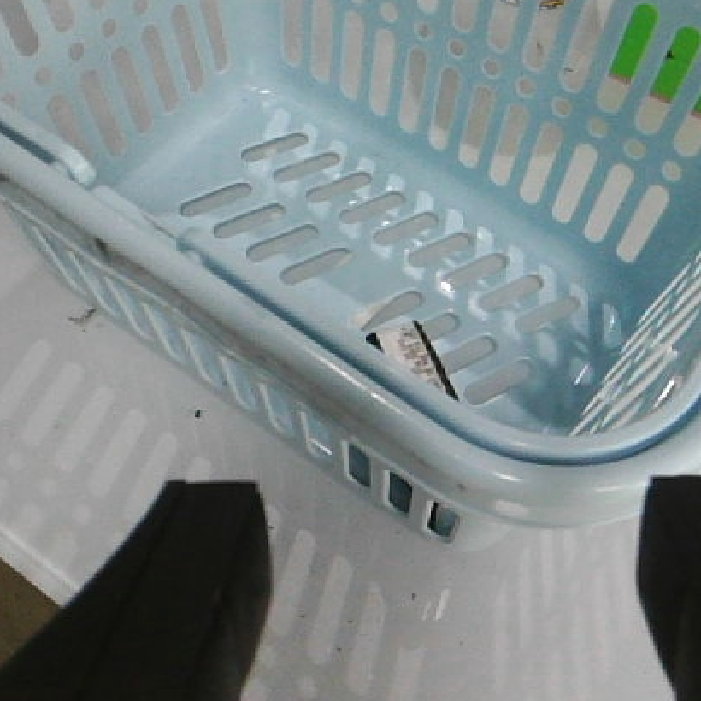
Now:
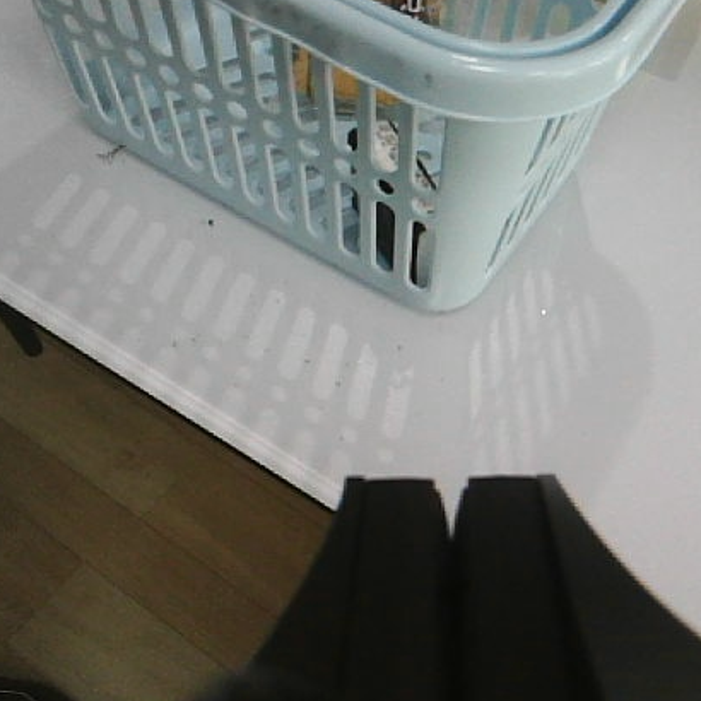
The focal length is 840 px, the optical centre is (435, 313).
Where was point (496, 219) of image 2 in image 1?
hidden
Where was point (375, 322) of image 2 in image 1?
[384, 552]
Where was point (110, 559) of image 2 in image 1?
hidden
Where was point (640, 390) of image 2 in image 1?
hidden
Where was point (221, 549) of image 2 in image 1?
hidden
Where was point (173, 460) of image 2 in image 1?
hidden
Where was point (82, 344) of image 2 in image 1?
[40, 583]
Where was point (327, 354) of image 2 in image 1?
[326, 599]
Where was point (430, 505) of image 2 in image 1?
on the gripper
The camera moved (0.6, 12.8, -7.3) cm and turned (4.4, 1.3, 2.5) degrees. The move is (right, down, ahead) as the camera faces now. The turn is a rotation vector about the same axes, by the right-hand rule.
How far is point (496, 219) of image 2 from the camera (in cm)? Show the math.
In image 1: hidden, so can't triangulate
Depth by eye: about 36.4 cm
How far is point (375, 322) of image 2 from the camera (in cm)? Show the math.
In image 1: (384, 552)
Lens distortion: small
Corrected for the turn = (384, 552) rotated by (-4.4, -1.3, -2.5) degrees = (375, 626)
Disparity in y = 626 - 322 = 304 px
Pixels from centre = 626 - 313 = 313 px
Depth = (focal length * move down - pixels from centre * move ahead) / disparity = (840 * 12.8 - 313 * (-7.3)) / 304 = (10752 - (-2284.9)) / 304 = 13036.9 / 304 = 42.9 cm
